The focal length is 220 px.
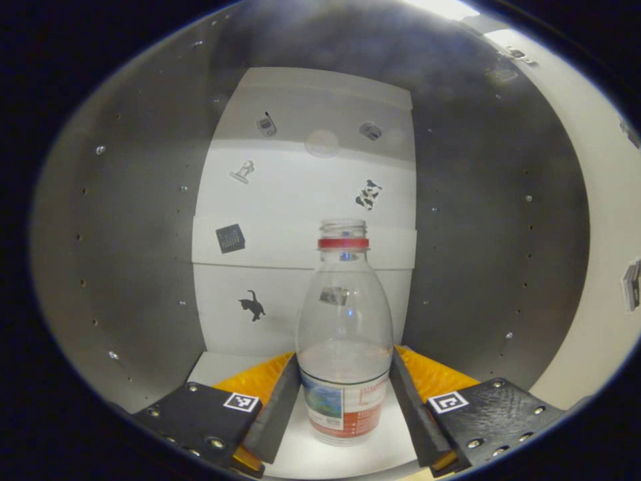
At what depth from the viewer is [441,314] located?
0.846 ft

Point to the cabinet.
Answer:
[139, 254]

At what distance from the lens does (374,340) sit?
0.099 m

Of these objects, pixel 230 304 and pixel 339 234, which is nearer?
pixel 339 234

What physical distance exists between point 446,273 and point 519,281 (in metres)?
0.123

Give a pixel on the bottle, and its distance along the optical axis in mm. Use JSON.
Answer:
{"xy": [344, 334], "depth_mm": 99}

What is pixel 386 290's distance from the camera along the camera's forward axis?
1.104ft

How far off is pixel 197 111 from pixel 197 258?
0.788 feet

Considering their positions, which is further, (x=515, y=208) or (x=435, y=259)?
(x=435, y=259)

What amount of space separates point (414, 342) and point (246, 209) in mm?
373

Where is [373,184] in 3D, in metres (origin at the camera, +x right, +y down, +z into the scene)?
(0.086, -0.107, 0.334)

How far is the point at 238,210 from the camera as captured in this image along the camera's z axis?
0.974ft

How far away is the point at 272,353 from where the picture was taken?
31.0cm

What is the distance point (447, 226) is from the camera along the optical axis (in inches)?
10.49

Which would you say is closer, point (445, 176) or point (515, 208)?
point (515, 208)

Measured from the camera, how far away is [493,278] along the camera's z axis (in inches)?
6.93

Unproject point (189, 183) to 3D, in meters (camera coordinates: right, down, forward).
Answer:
(-0.185, -0.089, 0.247)

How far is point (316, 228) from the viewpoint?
316mm

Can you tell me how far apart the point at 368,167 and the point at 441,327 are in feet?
1.025
